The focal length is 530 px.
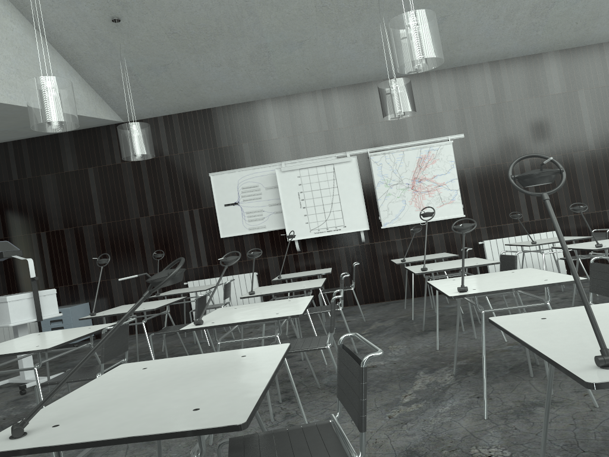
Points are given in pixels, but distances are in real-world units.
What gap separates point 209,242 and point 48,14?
3.62 metres

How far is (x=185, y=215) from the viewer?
8009 millimetres

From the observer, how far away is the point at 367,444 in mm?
2654

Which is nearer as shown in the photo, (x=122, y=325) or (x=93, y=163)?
(x=122, y=325)

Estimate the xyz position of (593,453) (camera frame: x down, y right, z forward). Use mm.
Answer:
(944, 1213, 2211)

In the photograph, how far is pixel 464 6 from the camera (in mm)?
6571

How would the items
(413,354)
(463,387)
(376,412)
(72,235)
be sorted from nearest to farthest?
(376,412) → (463,387) → (413,354) → (72,235)

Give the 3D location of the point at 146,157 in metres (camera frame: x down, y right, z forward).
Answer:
(-0.83, -1.85, 6.14)

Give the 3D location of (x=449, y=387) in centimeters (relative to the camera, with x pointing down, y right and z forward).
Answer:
(101, 93, 336)

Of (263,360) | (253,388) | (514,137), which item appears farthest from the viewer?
(514,137)

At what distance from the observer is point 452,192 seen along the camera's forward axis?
7.57 m

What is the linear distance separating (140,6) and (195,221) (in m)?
3.15

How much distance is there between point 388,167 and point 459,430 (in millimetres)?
5325

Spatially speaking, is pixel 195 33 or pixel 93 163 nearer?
pixel 195 33

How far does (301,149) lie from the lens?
789cm

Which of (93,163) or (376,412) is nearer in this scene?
(376,412)

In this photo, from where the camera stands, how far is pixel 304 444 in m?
1.68

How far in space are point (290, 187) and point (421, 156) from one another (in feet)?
6.37

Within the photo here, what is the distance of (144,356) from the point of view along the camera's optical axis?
603 cm

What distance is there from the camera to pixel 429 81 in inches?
306

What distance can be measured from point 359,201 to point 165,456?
17.0ft

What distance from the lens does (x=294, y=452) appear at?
1.63 meters

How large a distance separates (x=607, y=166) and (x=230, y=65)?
18.0 feet
